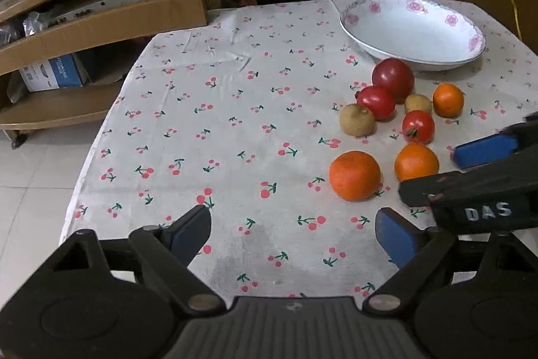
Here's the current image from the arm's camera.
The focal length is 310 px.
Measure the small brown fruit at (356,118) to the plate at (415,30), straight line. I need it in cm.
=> 21.5 centimeters
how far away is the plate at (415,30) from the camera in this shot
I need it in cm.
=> 37.6 centimeters
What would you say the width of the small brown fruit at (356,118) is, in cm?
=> 3.0 centimeters
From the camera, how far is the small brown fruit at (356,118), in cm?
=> 24.8 centimeters
